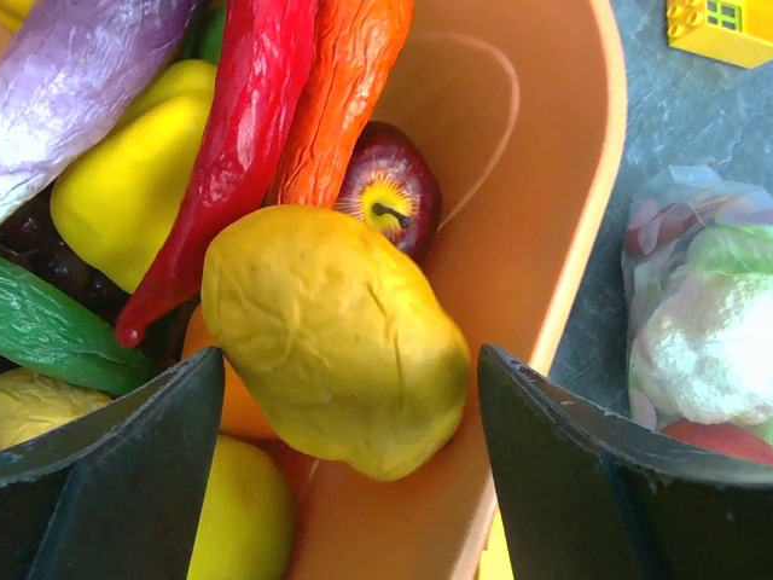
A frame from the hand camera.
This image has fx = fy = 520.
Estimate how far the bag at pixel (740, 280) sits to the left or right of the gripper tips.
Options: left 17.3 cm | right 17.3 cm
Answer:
right 17.3 cm
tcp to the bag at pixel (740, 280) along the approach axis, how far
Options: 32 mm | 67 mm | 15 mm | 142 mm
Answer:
67 mm
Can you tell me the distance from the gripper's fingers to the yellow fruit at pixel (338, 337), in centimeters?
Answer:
1.5 cm
